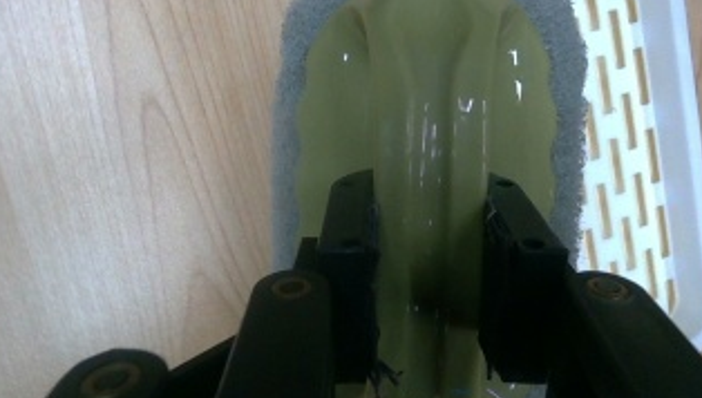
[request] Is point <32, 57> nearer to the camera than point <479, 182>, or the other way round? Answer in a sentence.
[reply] Point <479, 182> is closer.
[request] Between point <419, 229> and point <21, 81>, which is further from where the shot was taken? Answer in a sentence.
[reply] That's point <21, 81>.
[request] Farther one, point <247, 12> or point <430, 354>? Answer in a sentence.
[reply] Point <247, 12> is farther.
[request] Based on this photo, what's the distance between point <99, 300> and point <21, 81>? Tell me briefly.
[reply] About 7.2 cm apart.
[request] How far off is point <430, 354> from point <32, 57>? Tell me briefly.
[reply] ~14.7 cm
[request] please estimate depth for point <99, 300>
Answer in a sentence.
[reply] The depth is 16.1 cm.
